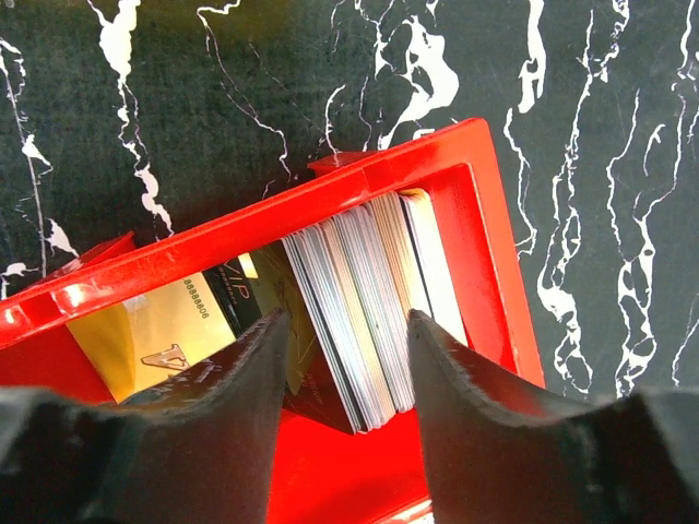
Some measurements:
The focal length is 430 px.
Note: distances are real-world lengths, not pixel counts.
Input: Next, the distance between point (x=161, y=217) and point (x=625, y=193).
Output: 23.7 centimeters
Input: Assess if point (x=625, y=193) is at a larger distance from the camera than point (x=280, y=224).
Output: yes
Input: I want to know how far point (x=177, y=168) is from the camera.
Output: 17.3 centimeters
